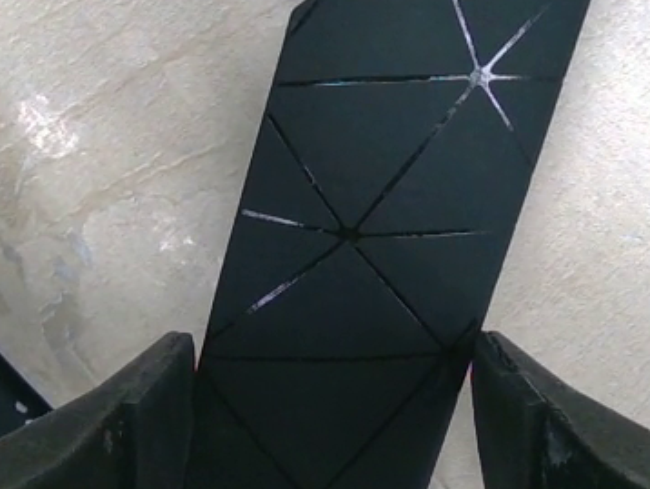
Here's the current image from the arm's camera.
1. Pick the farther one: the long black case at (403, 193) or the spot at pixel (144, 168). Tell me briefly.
That would be the spot at pixel (144, 168).
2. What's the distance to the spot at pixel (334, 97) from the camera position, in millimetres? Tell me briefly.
Estimated at 135 mm.
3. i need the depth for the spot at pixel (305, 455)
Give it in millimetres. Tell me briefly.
Roughly 144 mm.
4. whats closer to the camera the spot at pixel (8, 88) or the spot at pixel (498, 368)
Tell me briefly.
Pretty sure it's the spot at pixel (498, 368).
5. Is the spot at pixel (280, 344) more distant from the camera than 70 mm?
yes
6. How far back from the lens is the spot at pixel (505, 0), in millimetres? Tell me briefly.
About 131 mm from the camera.
